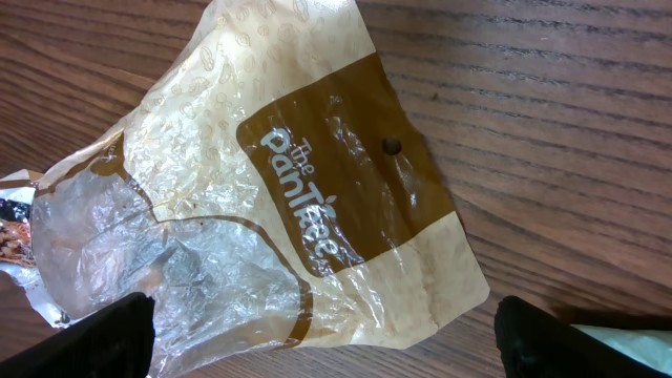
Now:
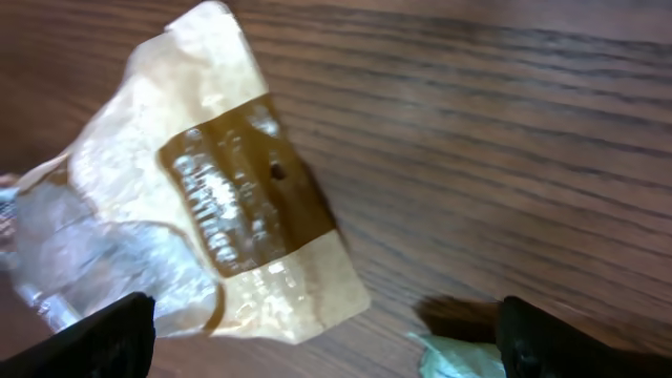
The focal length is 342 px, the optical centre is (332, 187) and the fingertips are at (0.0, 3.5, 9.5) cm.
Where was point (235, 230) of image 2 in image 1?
[339, 218]
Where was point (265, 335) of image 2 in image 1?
[361, 342]
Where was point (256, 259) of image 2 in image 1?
[362, 253]
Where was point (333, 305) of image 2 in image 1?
[448, 299]
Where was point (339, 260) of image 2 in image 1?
[457, 247]
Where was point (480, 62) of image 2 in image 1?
out of view
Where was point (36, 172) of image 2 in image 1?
[65, 164]
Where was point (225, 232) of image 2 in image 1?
[325, 221]
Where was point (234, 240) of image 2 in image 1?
[337, 231]
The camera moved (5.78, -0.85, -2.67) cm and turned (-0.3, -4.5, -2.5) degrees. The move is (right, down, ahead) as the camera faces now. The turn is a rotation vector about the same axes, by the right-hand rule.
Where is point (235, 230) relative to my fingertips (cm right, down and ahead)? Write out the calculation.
Match in image 1: (339, 218)
Lens distortion: small
With the camera's turn undone = (339, 218) rotated by (0.3, 4.5, 2.5) degrees = (365, 217)
Shift in x = 365 - 235 = 130 px
Pixels from centre = 365 - 332 = 33 px
Depth = (focal length * move right - pixels from centre * move ahead) / shift = (342 * 5.78 - 33 * (-2.67)) / 130 = (1976.76 - (-88.11)) / 130 = 2064.87 / 130 = 15.9 cm
Right of the camera = (x - centre x) * depth / focal length = (235 - 332) * 15.9 / 342 = -4.5 cm
Down from the camera = (y - centre y) * depth / focal length = (230 - 187) * 15.9 / 342 = 2.0 cm
Offset = (right, down, depth) - fingertips = (-4.5, 2.0, 15.9) - (0.0, 3.5, 9.5) = (-4.5, -1.5, 6.4) cm
Between the fingers? no
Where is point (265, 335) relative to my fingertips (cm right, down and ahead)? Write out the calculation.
Match in image 1: (361, 342)
Lens distortion: small
With the camera's turn undone = (361, 342) rotated by (0.3, 4.5, 2.5) degrees = (381, 343)
Shift in x = 381 - 265 = 116 px
Pixels from centre = 381 - 332 = 49 px
Depth = (focal length * move right - pixels from centre * move ahead) / shift = (342 * 5.78 - 49 * (-2.67)) / 116 = (1976.76 - (-130.83)) / 116 = 2107.59 / 116 = 18.2 cm
Right of the camera = (x - centre x) * depth / focal length = (265 - 332) * 18.2 / 342 = -3.6 cm
Down from the camera = (y - centre y) * depth / focal length = (335 - 187) * 18.2 / 342 = 7.9 cm
Offset = (right, down, depth) - fingertips = (-3.6, 7.9, 18.2) - (0.0, 3.5, 9.5) = (-3.6, 4.4, 8.7) cm
Between the fingers? no
